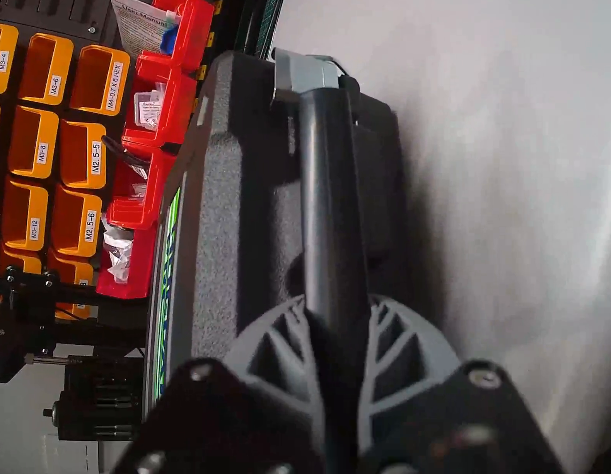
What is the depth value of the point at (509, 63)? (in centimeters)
15.3 cm
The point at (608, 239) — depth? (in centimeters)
11.4 cm
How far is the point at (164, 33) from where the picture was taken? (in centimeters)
44.6 cm
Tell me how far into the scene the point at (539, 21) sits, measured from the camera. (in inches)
5.5 in
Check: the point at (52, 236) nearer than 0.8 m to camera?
yes
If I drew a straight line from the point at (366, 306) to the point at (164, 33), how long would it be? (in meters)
0.473 m
